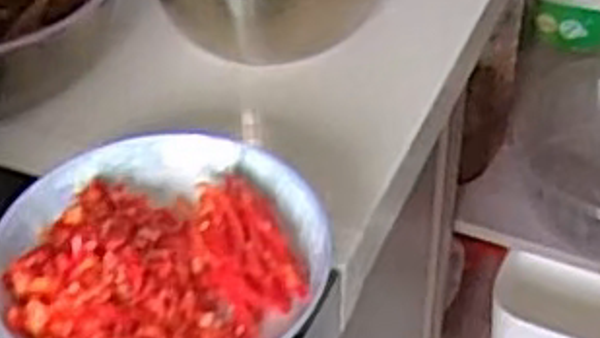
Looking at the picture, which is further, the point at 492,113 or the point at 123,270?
the point at 492,113

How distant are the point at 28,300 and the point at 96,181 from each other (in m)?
0.09

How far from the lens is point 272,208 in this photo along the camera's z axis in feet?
2.08

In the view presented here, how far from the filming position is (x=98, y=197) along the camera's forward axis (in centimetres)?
63.4

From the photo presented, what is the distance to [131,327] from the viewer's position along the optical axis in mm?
571

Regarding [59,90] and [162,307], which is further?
[59,90]

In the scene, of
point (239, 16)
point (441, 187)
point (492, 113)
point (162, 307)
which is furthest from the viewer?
point (492, 113)

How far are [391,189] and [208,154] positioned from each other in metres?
0.11

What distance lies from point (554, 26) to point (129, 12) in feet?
2.30

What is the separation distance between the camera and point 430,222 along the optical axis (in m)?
1.06

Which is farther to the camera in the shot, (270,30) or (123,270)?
(270,30)

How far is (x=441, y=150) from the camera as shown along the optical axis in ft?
3.38

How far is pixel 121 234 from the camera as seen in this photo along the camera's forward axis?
1.967 feet

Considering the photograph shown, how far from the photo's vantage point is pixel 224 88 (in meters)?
0.81

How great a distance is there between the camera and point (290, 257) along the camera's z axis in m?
0.61

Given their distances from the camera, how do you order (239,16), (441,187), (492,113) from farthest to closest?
(492,113) > (441,187) > (239,16)

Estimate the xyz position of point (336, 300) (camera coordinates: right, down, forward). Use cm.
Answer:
(2.1, 7.4, 63.7)

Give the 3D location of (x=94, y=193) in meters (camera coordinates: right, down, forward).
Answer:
(-0.114, 0.014, 0.636)

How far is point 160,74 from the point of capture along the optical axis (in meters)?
0.79

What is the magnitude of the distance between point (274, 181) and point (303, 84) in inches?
7.28

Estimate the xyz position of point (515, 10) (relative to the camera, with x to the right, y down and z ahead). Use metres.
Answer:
(0.218, -0.160, 1.133)

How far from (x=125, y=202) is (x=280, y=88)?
0.720ft

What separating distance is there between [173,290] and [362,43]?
0.972 ft
